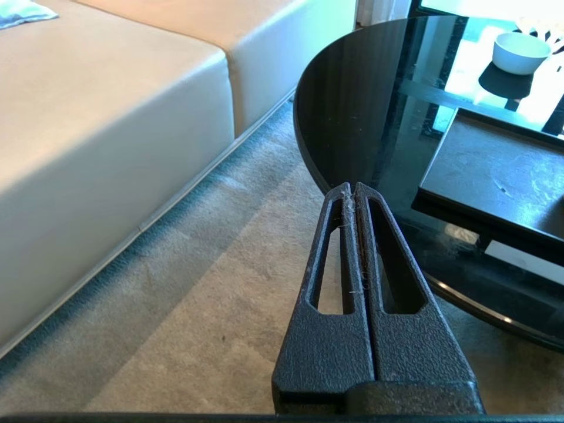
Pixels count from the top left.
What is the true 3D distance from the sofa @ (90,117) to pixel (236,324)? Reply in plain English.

A straight line from the sofa @ (90,117) to pixel (236,324) would be 499 millimeters long.

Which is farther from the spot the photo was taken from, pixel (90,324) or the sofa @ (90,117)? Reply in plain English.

Between pixel (90,324) and the sofa @ (90,117), the object deeper in the scene is pixel (90,324).

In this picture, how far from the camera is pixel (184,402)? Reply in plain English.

Measured from the camera, pixel (184,402) is 750 millimeters away.

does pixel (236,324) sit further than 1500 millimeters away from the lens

No

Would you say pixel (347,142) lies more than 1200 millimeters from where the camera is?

No

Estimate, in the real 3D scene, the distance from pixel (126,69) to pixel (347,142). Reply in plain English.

In the real scene, pixel (126,69) and pixel (347,142) are separated by 490 millimeters, point to point.

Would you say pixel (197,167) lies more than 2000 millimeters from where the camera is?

No

